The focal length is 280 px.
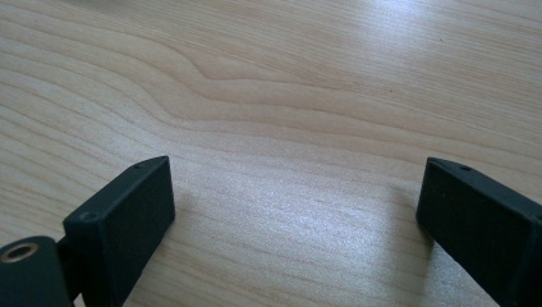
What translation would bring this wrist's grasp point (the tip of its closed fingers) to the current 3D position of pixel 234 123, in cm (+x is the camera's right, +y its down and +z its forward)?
(-2.4, -2.1, 0.5)

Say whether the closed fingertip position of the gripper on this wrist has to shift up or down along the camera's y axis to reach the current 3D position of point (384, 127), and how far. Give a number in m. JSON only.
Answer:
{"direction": "up", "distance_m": 0.020}

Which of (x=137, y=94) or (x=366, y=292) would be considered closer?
(x=366, y=292)

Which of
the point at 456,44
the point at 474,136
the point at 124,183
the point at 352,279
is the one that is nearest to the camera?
the point at 124,183

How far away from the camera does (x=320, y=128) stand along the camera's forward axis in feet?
0.381

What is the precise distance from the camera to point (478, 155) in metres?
0.110

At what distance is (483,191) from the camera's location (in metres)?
0.065

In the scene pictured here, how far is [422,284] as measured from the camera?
0.089m

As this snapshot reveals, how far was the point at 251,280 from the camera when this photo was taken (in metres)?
0.089

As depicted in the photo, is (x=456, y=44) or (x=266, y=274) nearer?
(x=266, y=274)

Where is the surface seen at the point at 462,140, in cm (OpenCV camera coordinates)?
(7.9, -0.6, 11.4)

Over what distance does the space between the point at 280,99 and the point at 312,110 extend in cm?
1.5

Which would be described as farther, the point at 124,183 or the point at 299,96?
the point at 299,96

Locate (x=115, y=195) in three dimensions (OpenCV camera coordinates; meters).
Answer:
(-0.036, 0.009, 0.064)

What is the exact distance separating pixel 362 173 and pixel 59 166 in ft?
0.387

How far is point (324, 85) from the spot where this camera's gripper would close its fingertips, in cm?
4.5

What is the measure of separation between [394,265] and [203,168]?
0.076m

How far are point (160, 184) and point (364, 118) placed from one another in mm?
85

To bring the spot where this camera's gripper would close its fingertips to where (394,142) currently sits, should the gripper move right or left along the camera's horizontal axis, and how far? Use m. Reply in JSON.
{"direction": "right", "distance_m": 0.042}

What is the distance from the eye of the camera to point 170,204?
0.087 meters

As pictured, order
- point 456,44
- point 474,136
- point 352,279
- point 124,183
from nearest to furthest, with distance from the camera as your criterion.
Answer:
point 124,183, point 352,279, point 474,136, point 456,44

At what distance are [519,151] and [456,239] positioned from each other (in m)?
0.068

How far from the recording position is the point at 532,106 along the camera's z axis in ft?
0.398

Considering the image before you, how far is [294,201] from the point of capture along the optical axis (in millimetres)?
101

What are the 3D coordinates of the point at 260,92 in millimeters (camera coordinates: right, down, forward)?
(-4, -28, 124)

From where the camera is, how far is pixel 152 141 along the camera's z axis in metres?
0.113
